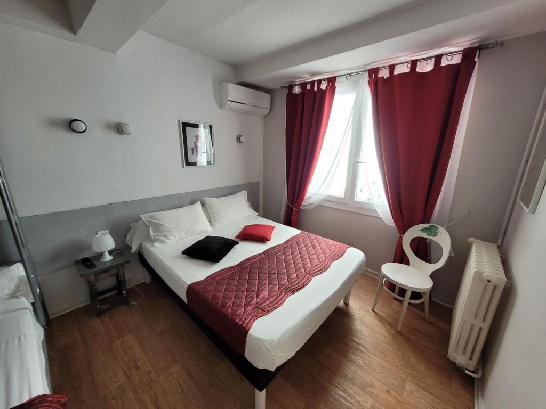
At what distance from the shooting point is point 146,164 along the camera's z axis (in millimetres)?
2199

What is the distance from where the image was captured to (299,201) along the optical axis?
2.93 m

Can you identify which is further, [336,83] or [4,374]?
[336,83]

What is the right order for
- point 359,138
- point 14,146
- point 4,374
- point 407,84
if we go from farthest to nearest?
point 359,138 > point 407,84 > point 14,146 > point 4,374

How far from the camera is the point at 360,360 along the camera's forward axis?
5.02 feet

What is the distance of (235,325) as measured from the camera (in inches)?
45.6

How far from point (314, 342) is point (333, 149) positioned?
6.85 ft

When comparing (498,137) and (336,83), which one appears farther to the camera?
(336,83)

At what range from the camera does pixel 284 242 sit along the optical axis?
2.19 m

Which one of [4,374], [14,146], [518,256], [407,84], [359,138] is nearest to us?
[4,374]

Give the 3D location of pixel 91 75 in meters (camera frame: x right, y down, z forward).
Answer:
(-1.57, -1.12, 1.77)

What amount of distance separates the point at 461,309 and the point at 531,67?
1.85 m

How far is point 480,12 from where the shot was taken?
1256mm

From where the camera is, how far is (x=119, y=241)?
2.12 meters

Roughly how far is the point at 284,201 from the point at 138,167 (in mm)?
1941

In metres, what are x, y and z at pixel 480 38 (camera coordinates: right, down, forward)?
(1.58, -1.27, 1.56)

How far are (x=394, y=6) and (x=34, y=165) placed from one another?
302 centimetres

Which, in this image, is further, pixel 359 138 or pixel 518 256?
pixel 359 138

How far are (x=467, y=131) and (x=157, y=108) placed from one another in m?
3.00

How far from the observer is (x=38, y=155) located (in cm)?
163

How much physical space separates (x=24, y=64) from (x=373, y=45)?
2.70 meters

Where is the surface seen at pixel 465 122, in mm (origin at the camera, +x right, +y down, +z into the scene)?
(1666, -714, 1762)

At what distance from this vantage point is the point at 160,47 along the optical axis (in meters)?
2.11
